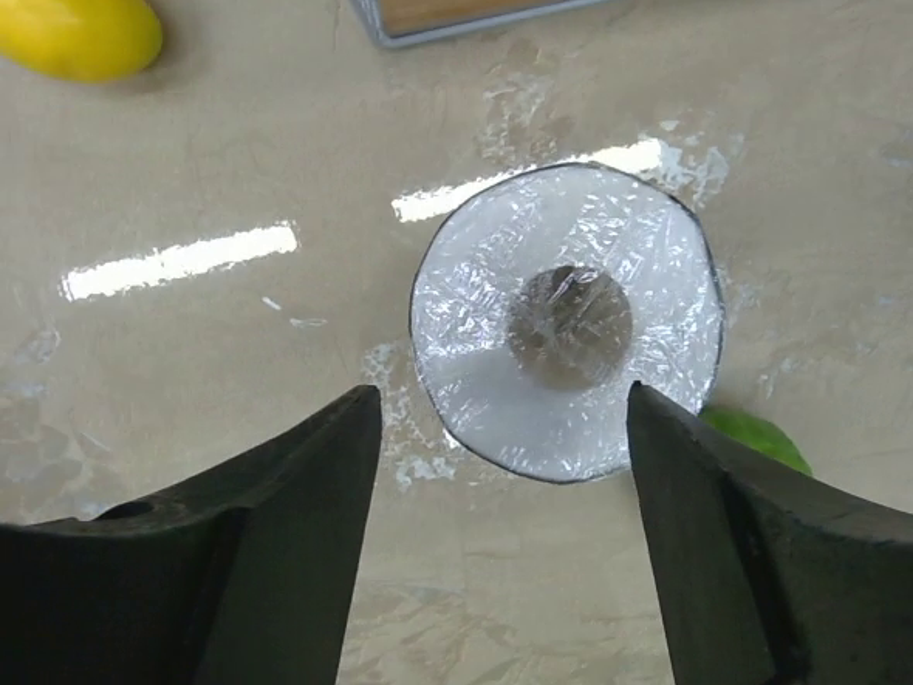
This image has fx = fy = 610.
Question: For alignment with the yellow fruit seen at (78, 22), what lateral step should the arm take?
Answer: 6.4 inches to the left.

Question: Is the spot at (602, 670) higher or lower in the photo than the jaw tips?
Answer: In the photo, the spot at (602, 670) appears lower than the jaw tips.

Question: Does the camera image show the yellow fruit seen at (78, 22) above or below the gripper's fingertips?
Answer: In the camera image, the yellow fruit seen at (78, 22) is above the gripper's fingertips.

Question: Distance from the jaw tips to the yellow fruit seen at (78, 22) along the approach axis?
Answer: It's 6.1 inches.

